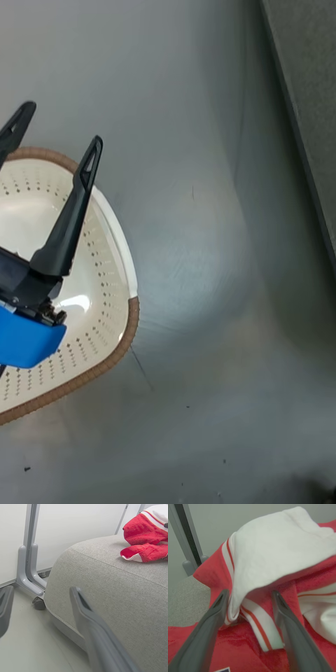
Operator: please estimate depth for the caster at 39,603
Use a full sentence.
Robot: The photo places the caster at 39,603 at a depth of 65.7 cm.
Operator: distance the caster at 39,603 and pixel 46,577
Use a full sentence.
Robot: The caster at 39,603 and pixel 46,577 sit about 29.0 cm from each other.
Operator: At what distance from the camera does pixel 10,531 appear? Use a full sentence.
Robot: Pixel 10,531 has a depth from the camera of 51.7 cm.
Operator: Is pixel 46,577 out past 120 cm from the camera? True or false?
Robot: False.
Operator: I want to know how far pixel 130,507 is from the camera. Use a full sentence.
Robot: The range from the camera to pixel 130,507 is 141.5 cm.
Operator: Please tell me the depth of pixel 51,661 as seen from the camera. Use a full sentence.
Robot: Pixel 51,661 lies at roughly 48.6 cm from the camera.
